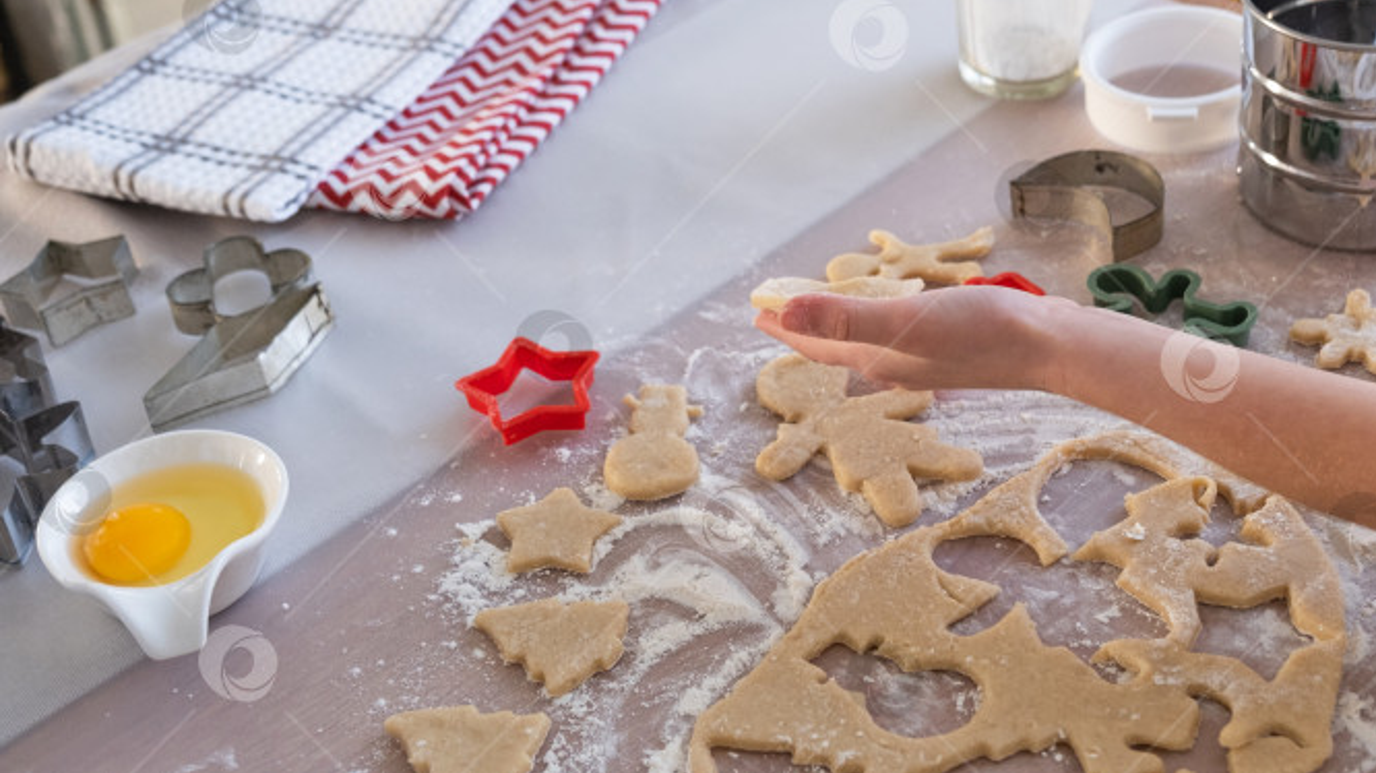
Please report the distance between the lens and the spot at pixel (1120, 509). [inches] Digits only. 41.2
Give me the depth of the spot at pixel (631, 404). [inches] Digits only. 43.9
Where along the depth axis is the green tree cookie cutter @ (1164, 294), counting from the camera? [inches] Digits only. 44.6
What's the depth to the white bowl @ (189, 594)? [inches] Digits only. 40.0
